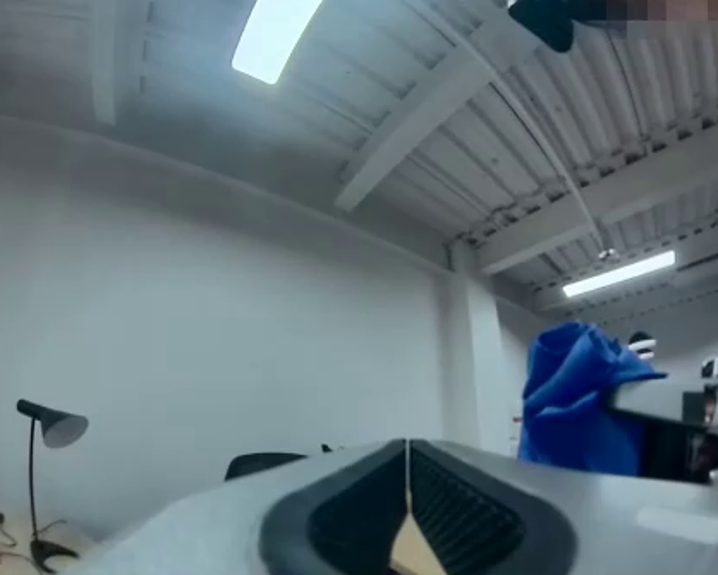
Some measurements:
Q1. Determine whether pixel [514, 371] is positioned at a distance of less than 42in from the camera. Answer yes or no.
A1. no

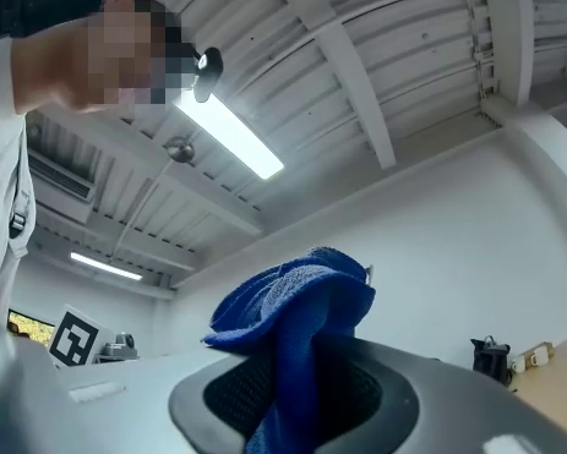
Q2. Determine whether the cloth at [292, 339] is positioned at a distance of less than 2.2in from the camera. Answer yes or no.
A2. no

